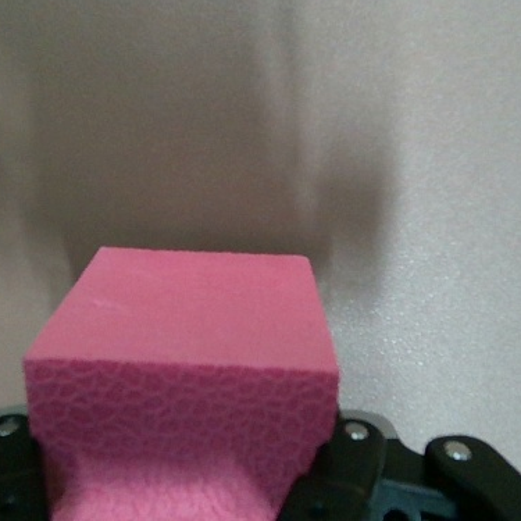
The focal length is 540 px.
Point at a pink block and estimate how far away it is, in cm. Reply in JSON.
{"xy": [181, 371], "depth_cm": 10.3}
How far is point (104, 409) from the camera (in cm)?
10.5
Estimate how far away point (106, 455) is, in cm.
10.8
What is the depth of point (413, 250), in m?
0.161
